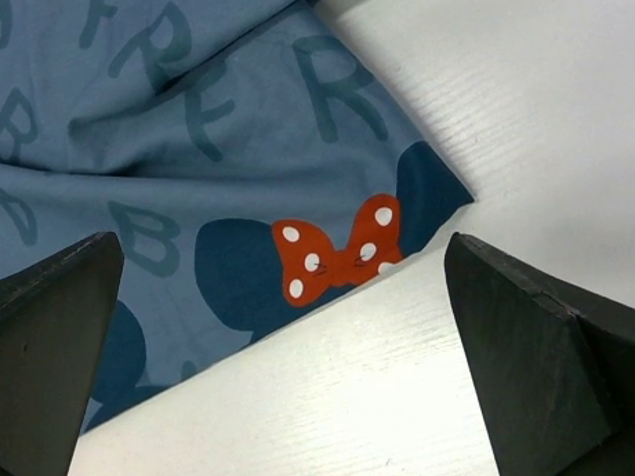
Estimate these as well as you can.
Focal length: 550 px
For the cloth at pixel (120, 65) to come early in a sideways sweep across the picture, which side should the sweep start on, right or left?

left

Someone sees this photo directly on a screen. Which half, left or right, should they look at to find the part of the cloth at pixel (120, 65)?

left

